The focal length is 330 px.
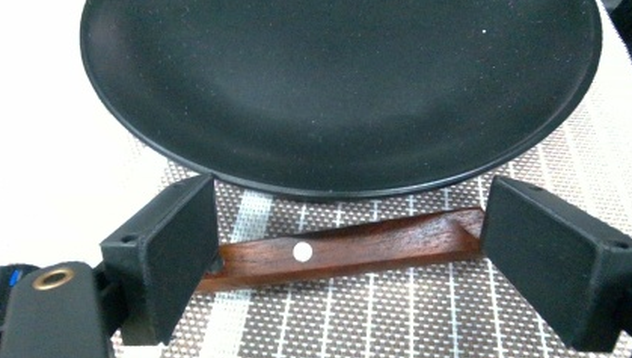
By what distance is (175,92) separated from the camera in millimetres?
127

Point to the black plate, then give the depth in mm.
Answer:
(337, 88), 136 mm

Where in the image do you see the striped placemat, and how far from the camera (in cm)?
[420, 320], 9.9 cm

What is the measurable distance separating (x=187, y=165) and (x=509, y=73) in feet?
0.415

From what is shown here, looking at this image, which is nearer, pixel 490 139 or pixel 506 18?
pixel 490 139

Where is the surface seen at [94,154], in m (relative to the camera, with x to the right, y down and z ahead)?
(-0.090, -0.010, 0.133)

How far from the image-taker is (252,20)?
6.21 inches

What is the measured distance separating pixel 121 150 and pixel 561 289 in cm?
15.0

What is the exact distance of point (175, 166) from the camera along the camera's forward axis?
0.422 feet

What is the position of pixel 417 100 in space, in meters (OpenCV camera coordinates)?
(0.041, -0.032, 0.131)

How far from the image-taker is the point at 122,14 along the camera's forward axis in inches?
5.66

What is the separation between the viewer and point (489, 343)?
9.6cm

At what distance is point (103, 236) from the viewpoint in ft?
0.378

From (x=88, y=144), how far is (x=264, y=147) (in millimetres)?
82

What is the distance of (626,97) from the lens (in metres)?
0.139

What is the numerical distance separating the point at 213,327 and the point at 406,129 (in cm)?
9.3

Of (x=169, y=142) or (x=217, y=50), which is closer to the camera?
(x=169, y=142)

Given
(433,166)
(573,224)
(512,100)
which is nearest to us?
(573,224)

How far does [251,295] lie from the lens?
0.104m
